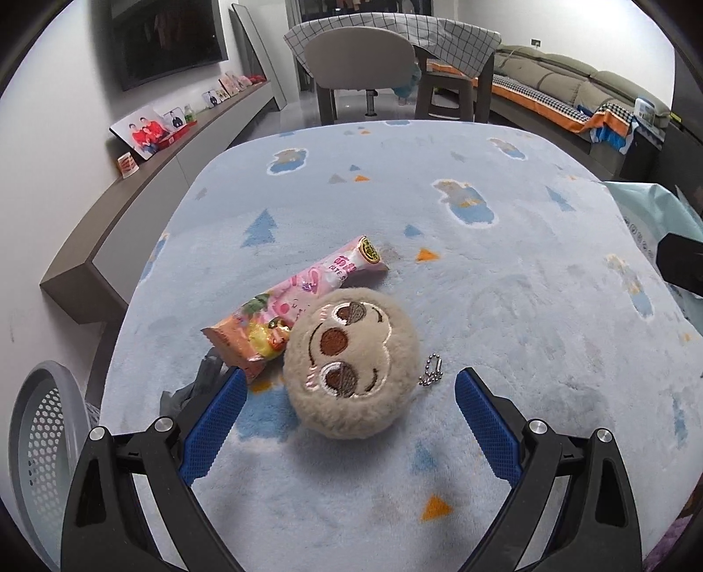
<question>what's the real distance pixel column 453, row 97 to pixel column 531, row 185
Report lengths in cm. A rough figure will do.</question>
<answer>Roughly 289 cm.</answer>
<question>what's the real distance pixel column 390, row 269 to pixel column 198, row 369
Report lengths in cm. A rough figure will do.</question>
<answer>Roughly 15 cm.</answer>
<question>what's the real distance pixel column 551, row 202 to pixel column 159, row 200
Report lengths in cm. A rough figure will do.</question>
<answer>Roughly 94 cm.</answer>
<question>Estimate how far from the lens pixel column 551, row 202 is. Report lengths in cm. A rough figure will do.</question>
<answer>Maybe 25 cm.</answer>
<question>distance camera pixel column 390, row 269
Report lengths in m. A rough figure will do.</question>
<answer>Its depth is about 0.20 m.</answer>
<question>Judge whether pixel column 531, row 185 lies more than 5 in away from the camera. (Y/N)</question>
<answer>Y</answer>
